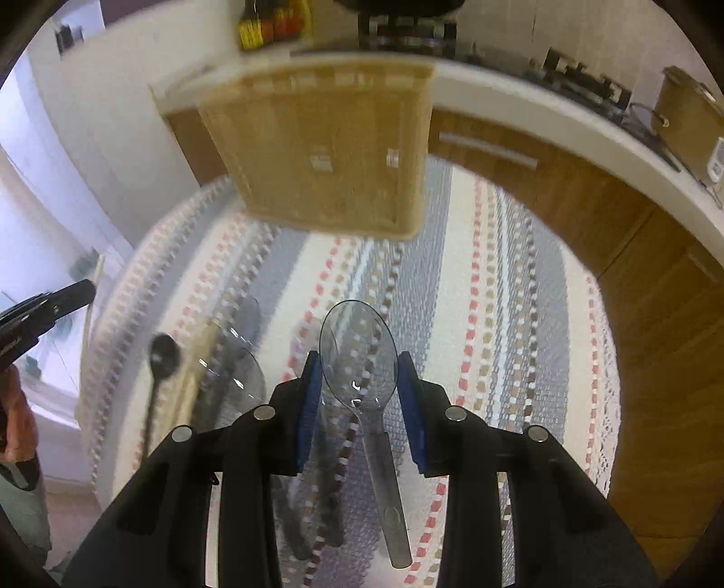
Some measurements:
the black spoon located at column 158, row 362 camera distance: 0.194 metres
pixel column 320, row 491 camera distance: 0.149 metres
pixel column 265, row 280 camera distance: 0.235 metres
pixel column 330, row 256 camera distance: 0.241 metres
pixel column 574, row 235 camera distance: 0.355 metres
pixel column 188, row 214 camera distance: 0.296 metres
